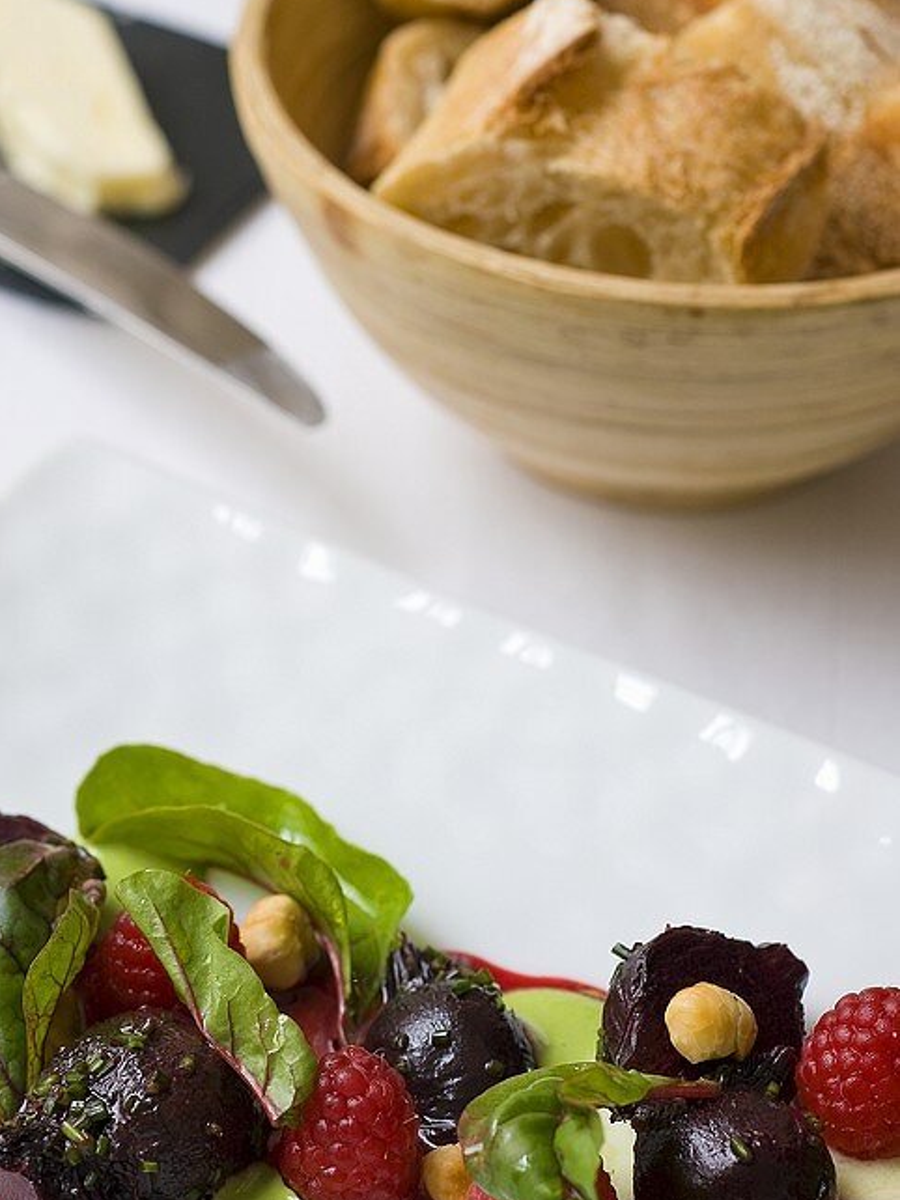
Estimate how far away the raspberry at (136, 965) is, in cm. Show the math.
Endpoints: (83, 971), (239, 945)
Physical size ≈ 2.4 cm
Size in the image = sqrt((239 - 83)^2 + (971 - 945)^2) = 158 px
Focal length ≈ 4390 px
Distance = focal length * physical size / size in the image = 4390 * 2.4 / 158 = 66.7 cm
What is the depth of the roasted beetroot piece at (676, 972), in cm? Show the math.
Endpoints: (604, 1000), (804, 1034)
Physical size ≈ 3.0 cm
Size in the image = sqrt((804 - 604)^2 + (1034 - 1000)^2) = 203 px
Distance = focal length * physical size / size in the image = 4390 * 3.0 / 203 = 64.9 cm
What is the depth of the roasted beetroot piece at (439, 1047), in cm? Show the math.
Endpoints: (378, 1007), (456, 1138)
Physical size ≈ 2.3 cm
Size in the image = sqrt((456 - 378)^2 + (1138 - 1007)^2) = 152 px
Distance = focal length * physical size / size in the image = 4390 * 2.3 / 152 = 66.4 cm
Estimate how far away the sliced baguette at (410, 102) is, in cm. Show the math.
Endpoints: (453, 19), (352, 177)
Physical size ≈ 3.5 cm
Size in the image = sqrt((453 - 352)^2 + (177 - 19)^2) = 188 px
Distance = focal length * physical size / size in the image = 4390 * 3.5 / 188 = 81.7 cm
